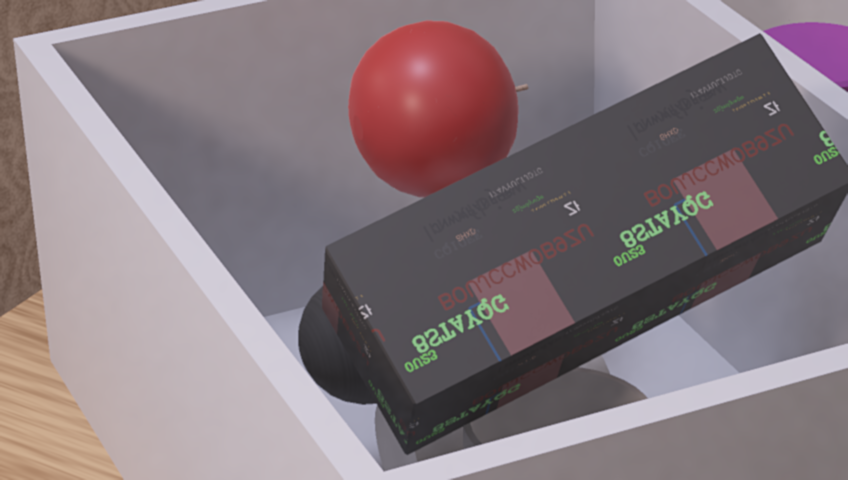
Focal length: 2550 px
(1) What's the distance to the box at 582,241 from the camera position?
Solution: 96.6 cm
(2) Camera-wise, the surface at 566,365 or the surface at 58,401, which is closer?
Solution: the surface at 566,365
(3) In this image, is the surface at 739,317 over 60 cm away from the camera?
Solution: yes
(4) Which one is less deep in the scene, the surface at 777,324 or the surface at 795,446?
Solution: the surface at 795,446
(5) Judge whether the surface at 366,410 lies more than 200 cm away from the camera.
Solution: no
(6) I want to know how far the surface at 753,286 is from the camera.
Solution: 116.1 cm
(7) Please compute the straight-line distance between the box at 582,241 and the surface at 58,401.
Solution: 33.2 cm
